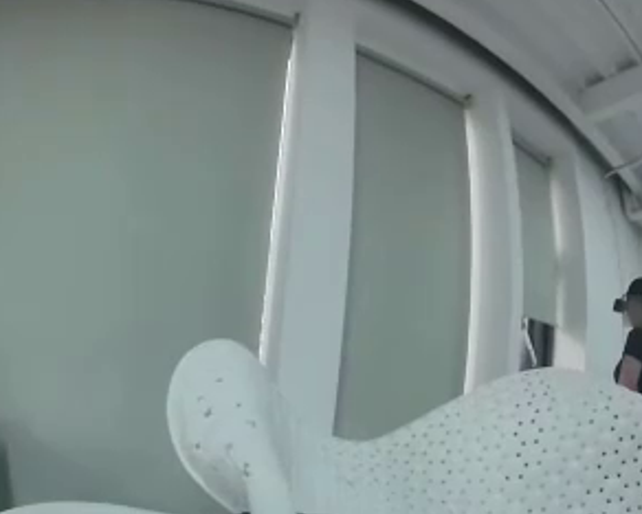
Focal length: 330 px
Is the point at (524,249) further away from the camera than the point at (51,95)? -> yes
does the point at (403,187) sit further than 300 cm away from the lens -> no
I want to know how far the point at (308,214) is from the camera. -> Measured from the camera, the point at (308,214) is 111.8 cm away.
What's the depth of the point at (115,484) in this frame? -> In camera coordinates, the point at (115,484) has a depth of 72.4 cm.
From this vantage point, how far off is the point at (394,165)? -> From the lens, the point at (394,165) is about 155.6 cm away.
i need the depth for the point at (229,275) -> Measured from the camera, the point at (229,275) is 107.1 cm away.
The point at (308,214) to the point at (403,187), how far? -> Straight-line distance, the point at (308,214) to the point at (403,187): 61.8 cm.
